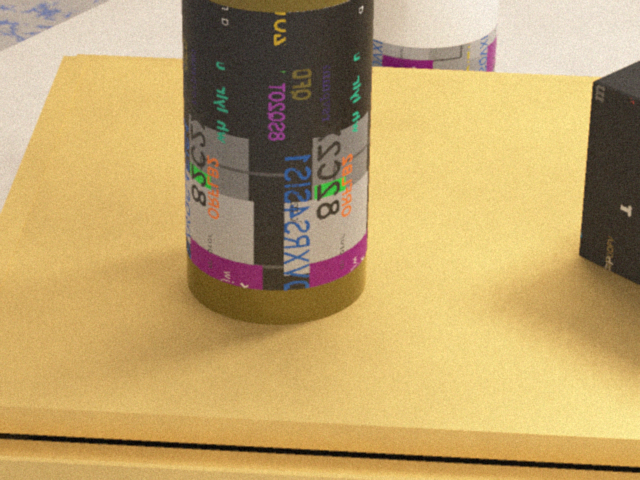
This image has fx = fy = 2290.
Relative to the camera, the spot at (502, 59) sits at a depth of 146.4 centimeters.
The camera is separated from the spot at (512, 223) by 92.1 centimeters.
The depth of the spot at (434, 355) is 83.5 centimeters.
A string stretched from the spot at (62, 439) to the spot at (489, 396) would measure 20.8 centimeters.
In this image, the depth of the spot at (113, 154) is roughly 96.9 centimeters.
